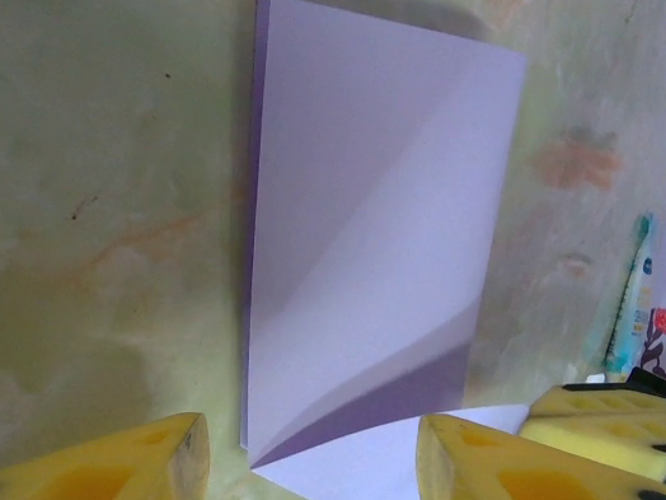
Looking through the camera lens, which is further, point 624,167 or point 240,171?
point 624,167

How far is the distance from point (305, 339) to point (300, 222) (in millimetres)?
30

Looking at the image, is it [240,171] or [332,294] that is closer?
[240,171]

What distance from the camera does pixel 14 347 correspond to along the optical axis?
7.4 cm

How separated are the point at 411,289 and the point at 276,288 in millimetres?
52

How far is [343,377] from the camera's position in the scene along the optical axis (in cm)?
13.6

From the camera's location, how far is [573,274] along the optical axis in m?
0.32

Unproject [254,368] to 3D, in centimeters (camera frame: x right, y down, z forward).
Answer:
(-1.8, 2.7, 11.4)

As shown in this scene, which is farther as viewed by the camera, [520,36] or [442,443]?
[520,36]

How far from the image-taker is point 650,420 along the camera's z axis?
0.17m

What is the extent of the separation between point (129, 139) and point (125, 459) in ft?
0.16

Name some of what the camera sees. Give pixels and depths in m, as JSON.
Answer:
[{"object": "sheet", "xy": [370, 239], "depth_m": 0.132}]

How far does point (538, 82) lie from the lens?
0.672 ft

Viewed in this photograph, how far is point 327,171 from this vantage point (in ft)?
0.38

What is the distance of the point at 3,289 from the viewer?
2.78 inches

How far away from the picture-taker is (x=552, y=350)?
12.69 inches

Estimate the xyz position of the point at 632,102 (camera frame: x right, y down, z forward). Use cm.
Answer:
(19.4, -9.6, 33.2)
